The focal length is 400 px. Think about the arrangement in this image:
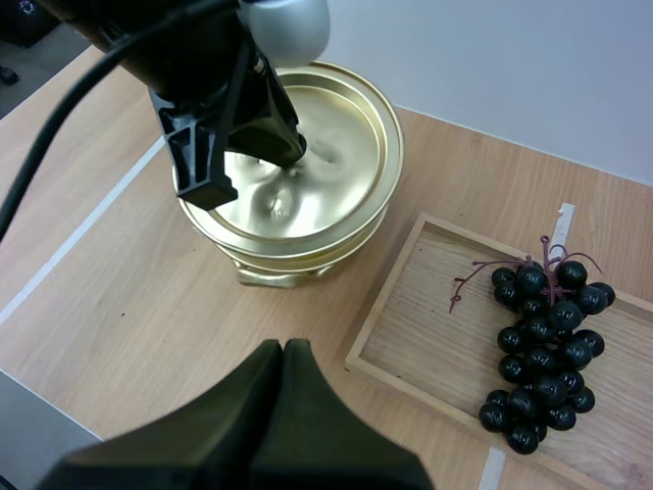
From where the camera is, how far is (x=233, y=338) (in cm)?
35.2

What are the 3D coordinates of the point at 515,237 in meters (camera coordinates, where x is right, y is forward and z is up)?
(0.183, 0.386, 0.011)

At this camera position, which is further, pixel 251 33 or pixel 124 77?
pixel 124 77

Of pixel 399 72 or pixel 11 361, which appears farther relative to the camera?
pixel 399 72

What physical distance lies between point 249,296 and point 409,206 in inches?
7.29

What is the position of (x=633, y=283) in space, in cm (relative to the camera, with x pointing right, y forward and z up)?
(27.7, 35.7, -3.1)

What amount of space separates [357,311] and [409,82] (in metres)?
0.27

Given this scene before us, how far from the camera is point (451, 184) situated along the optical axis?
0.42 m

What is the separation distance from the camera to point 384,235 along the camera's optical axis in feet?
1.30

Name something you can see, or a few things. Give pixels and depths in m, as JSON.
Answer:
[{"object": "tray", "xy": [429, 328], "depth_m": 0.340}, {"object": "lid", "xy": [328, 153], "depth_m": 0.298}]

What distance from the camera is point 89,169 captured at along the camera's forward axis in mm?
456

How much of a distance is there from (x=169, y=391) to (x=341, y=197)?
218mm

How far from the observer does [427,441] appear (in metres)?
0.30

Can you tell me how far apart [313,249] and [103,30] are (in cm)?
16.4

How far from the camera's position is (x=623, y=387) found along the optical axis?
0.31m

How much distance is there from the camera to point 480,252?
0.37 metres

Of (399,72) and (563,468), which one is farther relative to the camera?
(399,72)

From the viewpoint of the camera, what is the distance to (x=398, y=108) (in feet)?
1.56
